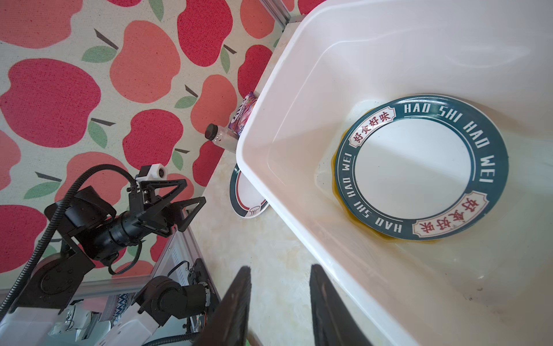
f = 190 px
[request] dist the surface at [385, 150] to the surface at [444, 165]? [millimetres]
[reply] 70mm
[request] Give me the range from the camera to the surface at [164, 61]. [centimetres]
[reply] 51.7cm
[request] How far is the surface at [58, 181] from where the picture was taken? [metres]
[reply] 0.478m
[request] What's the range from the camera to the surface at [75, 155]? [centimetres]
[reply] 47.9cm
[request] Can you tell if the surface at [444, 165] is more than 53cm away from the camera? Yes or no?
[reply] No
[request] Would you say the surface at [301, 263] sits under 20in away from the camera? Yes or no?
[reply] Yes
